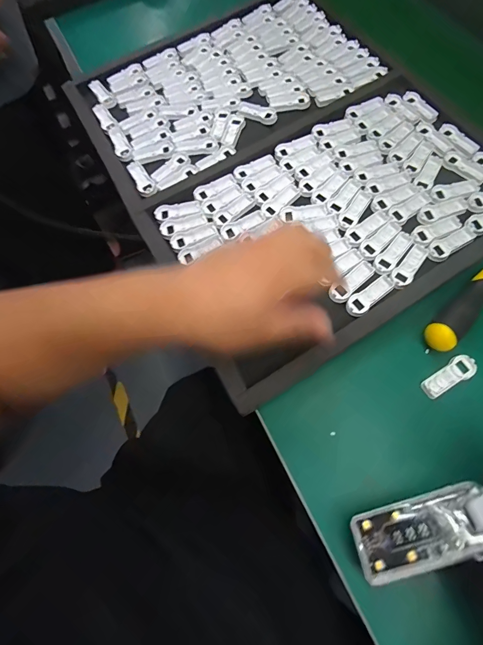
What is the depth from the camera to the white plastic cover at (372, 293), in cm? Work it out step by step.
Edges: (346, 311), (391, 281)
Real size parallel to the image plane ~ 5.8 cm
Apparent size = sqrt((391 - 346)**2 + (311 - 281)**2) = 54 px
Focal length ~ 350 px
Depth = focal length * real size / apparent size = 350 * 5.8 / 54 = 37.6 cm
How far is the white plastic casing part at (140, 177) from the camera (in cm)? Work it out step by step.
Edges: (130, 162), (153, 195)
Real size parallel to the image plane ~ 5.2 cm
Apparent size = sqrt((153 - 130)**2 + (195 - 162)**2) = 40 px
Depth = focal length * real size / apparent size = 350 * 5.2 / 40 = 45.5 cm
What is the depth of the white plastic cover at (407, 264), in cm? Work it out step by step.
Edges: (425, 247), (394, 287)
Real size parallel to the image plane ~ 5.5 cm
Apparent size = sqrt((425 - 394)**2 + (287 - 247)**2) = 51 px
Depth = focal length * real size / apparent size = 350 * 5.5 / 51 = 37.7 cm
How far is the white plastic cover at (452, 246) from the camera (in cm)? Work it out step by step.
Edges: (427, 258), (471, 228)
Real size parallel to the image plane ~ 5.9 cm
Apparent size = sqrt((471 - 427)**2 + (258 - 228)**2) = 53 px
Depth = focal length * real size / apparent size = 350 * 5.9 / 53 = 39.0 cm
